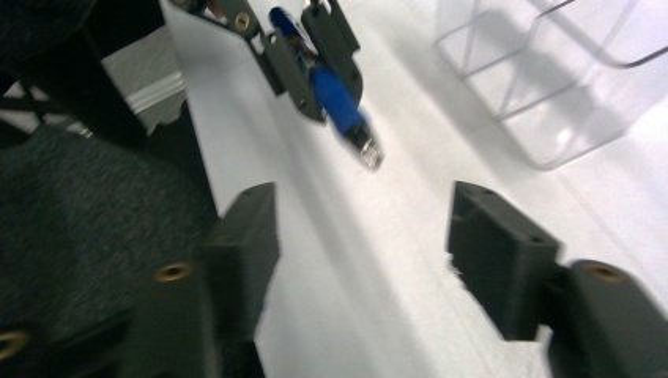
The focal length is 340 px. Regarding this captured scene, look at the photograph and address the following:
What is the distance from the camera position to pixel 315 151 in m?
0.241

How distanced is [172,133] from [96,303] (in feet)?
0.657

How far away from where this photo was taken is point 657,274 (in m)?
0.169

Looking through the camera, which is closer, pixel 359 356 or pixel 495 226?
pixel 495 226

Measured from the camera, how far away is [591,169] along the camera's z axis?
0.196m

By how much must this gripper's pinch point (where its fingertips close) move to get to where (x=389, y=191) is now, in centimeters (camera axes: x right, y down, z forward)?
(2.7, -0.5, 10.5)

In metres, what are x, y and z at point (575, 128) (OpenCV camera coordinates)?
(0.148, -0.037, 0.207)

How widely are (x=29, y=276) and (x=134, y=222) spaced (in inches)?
3.04

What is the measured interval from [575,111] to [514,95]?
0.120ft

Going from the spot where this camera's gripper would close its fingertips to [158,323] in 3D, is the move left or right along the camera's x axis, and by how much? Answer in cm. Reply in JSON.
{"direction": "left", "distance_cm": 3.8}

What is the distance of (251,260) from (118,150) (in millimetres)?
256

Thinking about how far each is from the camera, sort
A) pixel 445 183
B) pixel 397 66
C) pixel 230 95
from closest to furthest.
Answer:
1. pixel 445 183
2. pixel 397 66
3. pixel 230 95

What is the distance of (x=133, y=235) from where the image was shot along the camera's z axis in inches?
8.89

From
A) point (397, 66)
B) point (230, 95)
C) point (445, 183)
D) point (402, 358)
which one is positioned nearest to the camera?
point (402, 358)

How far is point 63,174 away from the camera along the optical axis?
25.9 centimetres

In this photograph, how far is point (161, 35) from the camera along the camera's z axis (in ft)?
4.015

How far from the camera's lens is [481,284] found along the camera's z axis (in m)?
0.088

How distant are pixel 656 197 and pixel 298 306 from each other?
20.5 cm

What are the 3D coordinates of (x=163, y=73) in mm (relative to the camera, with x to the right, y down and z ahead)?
(-584, -395, 1168)

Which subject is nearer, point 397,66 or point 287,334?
point 287,334

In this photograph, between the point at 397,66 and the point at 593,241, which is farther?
the point at 397,66

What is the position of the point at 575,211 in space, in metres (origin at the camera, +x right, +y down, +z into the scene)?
(0.134, 0.013, 0.188)

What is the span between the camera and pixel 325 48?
5.30 inches

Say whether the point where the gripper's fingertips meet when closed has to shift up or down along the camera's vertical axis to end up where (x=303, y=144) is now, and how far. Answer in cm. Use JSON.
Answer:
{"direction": "up", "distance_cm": 3.8}

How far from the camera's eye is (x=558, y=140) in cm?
20.6

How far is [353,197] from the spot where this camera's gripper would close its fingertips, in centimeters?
10.9

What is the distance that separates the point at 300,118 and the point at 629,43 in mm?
225
